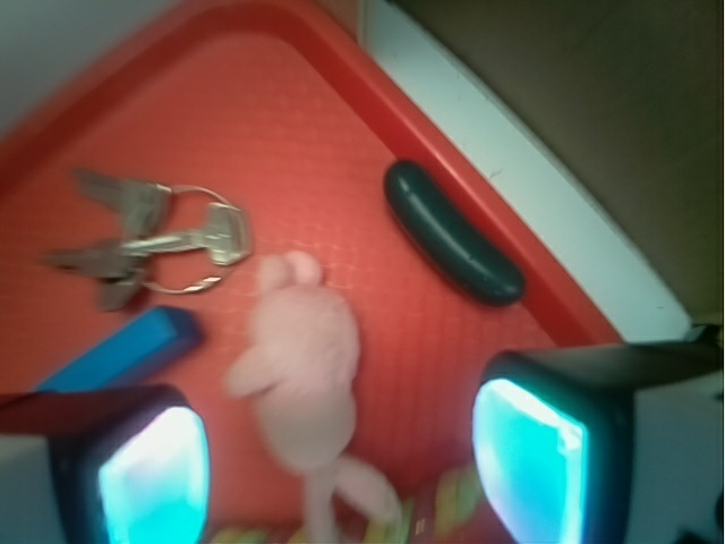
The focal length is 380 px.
**Question:** i need the depth for the spot at [659, 309]
**Answer:** Approximately 16.6 centimeters

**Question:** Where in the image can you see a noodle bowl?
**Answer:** Not in the image

**Question:** Locate the bunny with one point.
**Answer:** [305, 364]

